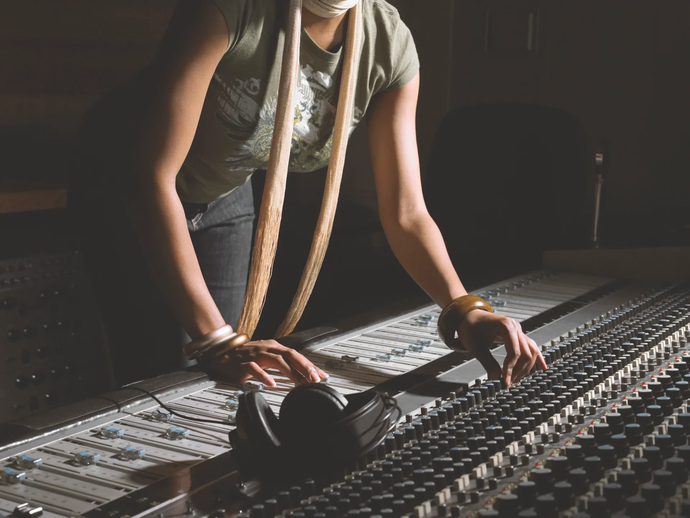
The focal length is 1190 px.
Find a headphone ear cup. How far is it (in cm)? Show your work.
Position in the image: (310, 409)
Edges: (281, 425), (341, 394)
Apparent size = sqrt((341 - 281)^2 + (425 - 394)^2) = 68 px
Physical size ≈ 7.8 cm
Distance = focal length * physical size / apparent size = 1190 * 7.8 / 68 = 136.5 cm
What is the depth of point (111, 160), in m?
2.173
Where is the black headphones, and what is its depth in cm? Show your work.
Position in the image: (308, 431)
Edges: (233, 445), (401, 413)
Apparent size = sqrt((401 - 233)^2 + (445 - 413)^2) = 171 px
Physical size ≈ 19.2 cm
Distance = focal length * physical size / apparent size = 1190 * 19.2 / 171 = 133.6 cm
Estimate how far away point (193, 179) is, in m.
2.088
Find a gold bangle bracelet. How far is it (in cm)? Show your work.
Position in the image: (457, 317)
Edges: (441, 340), (475, 295)
Apparent size = sqrt((475 - 441)^2 + (340 - 295)^2) = 56 px
Physical size ≈ 8.5 cm
Distance = focal length * physical size / apparent size = 1190 * 8.5 / 56 = 180.6 cm
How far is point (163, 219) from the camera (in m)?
1.741
